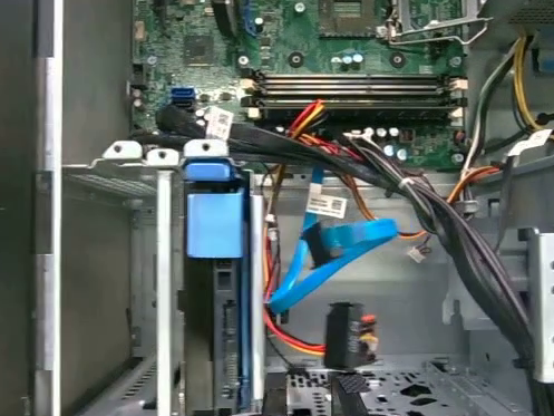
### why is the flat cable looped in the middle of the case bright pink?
it's not pink, it's blue.

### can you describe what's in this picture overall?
it's the inside of an open metal computer case, with a green circuit board at the top and a thick bundle of dark wires running across it. a metal bay on the left holds a part with a blue bracket, and a blue flat cable and some red, orange and yellow wires hang in the middle. a black connector is near the bottom.

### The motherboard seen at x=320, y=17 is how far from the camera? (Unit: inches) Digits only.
13

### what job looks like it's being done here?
it looks like someone or a robot is working on the cables or drive inside an open computer.

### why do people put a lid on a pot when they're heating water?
the lid keeps heat and steam in, so the water boils faster.

